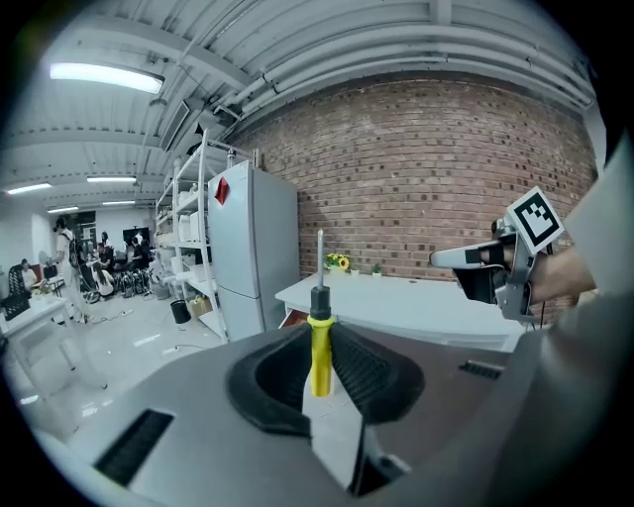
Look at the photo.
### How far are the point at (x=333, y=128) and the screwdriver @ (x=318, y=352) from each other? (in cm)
149.4 cm

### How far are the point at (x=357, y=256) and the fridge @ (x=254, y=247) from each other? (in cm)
75.6 cm

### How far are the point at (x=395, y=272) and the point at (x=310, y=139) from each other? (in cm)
135.6 cm

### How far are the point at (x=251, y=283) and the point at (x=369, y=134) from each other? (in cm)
137.7 cm

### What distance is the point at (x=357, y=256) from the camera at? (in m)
1.155 m

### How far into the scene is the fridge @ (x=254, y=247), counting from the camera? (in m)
0.858 m

